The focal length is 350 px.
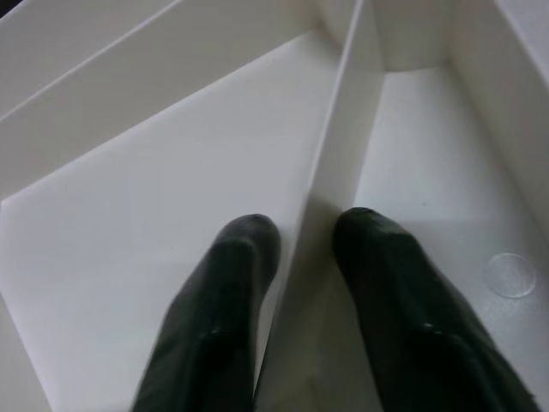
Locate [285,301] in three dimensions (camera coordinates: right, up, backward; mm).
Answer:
(2, -23, -83)

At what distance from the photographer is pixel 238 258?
2.78 inches

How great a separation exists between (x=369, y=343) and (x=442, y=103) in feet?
0.266

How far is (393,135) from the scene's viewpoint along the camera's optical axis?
0.114 m

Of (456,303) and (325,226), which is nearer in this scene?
(456,303)

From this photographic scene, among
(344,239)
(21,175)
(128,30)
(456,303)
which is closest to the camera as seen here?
(456,303)

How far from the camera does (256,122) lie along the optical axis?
13.8cm

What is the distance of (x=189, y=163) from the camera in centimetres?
14.4

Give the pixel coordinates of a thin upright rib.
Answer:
[343,129]

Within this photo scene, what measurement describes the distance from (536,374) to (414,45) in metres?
0.094

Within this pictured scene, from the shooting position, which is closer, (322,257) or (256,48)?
(322,257)

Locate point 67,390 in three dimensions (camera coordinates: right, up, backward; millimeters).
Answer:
(-91, -80, -150)

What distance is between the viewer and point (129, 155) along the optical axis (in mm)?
159

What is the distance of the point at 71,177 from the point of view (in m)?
0.175

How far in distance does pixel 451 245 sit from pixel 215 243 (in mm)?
66

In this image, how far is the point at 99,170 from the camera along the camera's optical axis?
166mm

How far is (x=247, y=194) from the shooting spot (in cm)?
12.6
